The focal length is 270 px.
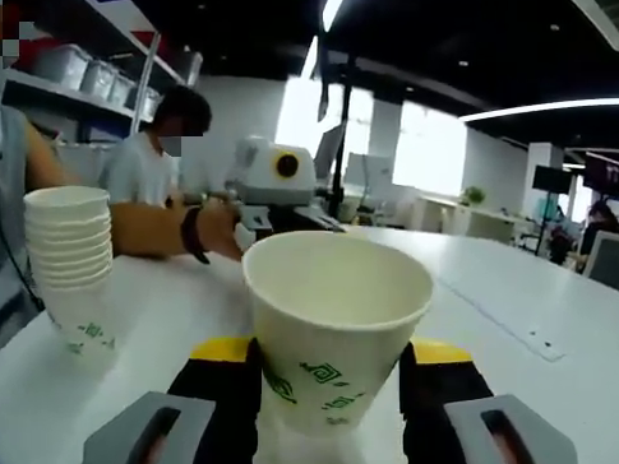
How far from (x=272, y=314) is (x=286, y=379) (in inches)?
1.29

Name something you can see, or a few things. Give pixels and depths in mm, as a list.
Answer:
- white paper cup (332, 328): 72 mm
- strip (517, 328): 286 mm

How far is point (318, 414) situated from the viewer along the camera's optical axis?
0.316 feet

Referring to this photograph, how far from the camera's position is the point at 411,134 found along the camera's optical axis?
495.4cm

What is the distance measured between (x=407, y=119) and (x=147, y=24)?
16.060 feet

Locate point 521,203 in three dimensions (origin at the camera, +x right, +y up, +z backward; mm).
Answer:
(5348, 664, -5300)

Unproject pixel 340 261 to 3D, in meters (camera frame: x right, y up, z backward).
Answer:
(0.015, -0.014, -0.128)

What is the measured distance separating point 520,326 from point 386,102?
5.41 m

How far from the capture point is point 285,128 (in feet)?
15.80

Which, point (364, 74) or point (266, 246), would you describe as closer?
point (266, 246)

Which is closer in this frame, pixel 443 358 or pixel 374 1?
pixel 443 358

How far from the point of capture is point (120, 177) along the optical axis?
0.81m

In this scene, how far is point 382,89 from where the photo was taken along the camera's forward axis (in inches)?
181.17

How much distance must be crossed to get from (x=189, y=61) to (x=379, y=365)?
3832 mm

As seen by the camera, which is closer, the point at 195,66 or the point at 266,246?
the point at 266,246

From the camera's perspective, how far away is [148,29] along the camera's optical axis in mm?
2226

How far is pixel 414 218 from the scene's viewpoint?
487.6 cm

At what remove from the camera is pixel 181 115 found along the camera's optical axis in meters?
0.92
